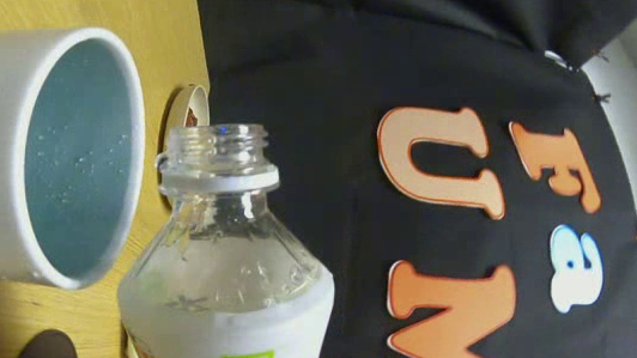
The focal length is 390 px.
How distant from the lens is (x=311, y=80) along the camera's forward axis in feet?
2.96

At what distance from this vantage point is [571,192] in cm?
95.6

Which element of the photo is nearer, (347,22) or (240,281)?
(240,281)

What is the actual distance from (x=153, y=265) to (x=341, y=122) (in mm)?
790

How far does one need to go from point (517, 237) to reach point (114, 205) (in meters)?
0.90

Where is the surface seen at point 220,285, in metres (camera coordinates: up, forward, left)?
(-0.027, 0.082, 0.021)

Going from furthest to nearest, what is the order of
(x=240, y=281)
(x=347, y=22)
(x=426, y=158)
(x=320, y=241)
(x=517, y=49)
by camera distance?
(x=517, y=49) > (x=347, y=22) > (x=426, y=158) > (x=320, y=241) > (x=240, y=281)

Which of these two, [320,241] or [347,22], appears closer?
[320,241]

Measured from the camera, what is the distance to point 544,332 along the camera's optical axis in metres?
0.71

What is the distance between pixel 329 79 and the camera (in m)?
0.92

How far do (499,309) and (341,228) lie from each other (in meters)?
0.39

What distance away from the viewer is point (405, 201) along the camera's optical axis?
2.561 ft

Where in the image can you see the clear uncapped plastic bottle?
(228, 325)

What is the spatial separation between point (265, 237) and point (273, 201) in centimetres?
63.0

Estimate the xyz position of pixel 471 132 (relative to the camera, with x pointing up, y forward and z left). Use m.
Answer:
(0.138, 0.941, -0.391)

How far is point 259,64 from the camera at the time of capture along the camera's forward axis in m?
0.90

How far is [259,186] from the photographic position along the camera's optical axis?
0.09m

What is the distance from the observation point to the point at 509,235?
80.8cm
